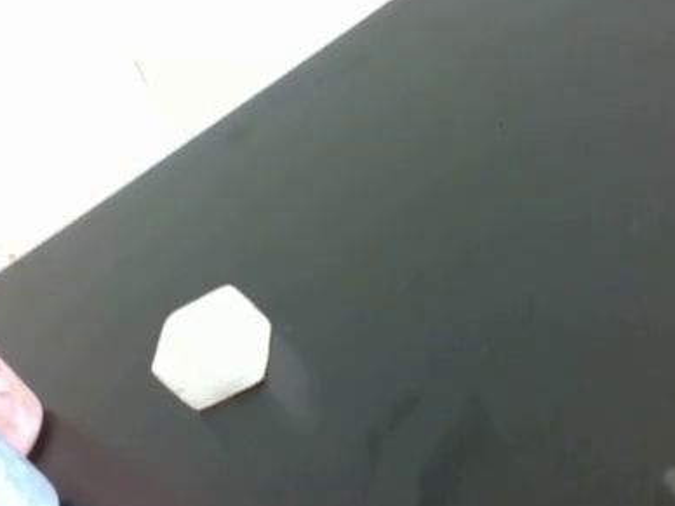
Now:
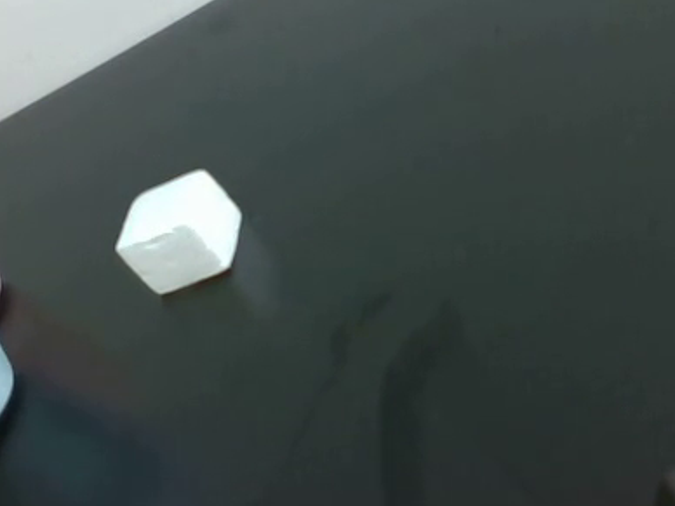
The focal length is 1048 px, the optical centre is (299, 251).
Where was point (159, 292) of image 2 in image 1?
[196, 408]
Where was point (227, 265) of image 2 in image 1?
[260, 376]
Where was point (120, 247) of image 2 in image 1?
[156, 366]
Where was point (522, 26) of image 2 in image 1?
[526, 117]
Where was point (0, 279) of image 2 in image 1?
[43, 407]
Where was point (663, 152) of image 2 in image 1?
[673, 232]
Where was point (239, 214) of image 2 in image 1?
[268, 325]
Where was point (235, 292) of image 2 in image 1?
[270, 403]
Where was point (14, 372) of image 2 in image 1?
[60, 501]
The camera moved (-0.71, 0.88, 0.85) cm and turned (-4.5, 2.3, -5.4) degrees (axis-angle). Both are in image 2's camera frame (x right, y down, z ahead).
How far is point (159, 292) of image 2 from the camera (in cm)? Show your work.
In image 1: (196, 408)
Lens distortion: small
With the camera's turn undone = (196, 408) rotated by (4.5, -2.3, 5.4) degrees = (144, 313)
Parallax in y = 313 - 292 = 21 px
Pixels from centre = 313 - 251 = 62 px
Depth = (focal length * move down - pixels from centre * move ahead) / parallax = (1048 * 0.88 - 62 * 0.85) / 21 = (922.24 - 52.7) / 21 = 869.54 / 21 = 41.4 cm
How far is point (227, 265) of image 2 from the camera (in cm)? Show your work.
In image 1: (260, 376)
Lens distortion: small
With the camera's turn undone = (260, 376) rotated by (4.5, -2.3, 5.4) degrees = (210, 287)
Parallax in y = 287 - 265 = 22 px
Pixels from centre = 287 - 251 = 36 px
Depth = (focal length * move down - pixels from centre * move ahead) / parallax = (1048 * 0.88 - 36 * 0.85) / 22 = (922.24 - 30.6) / 22 = 891.64 / 22 = 40.5 cm
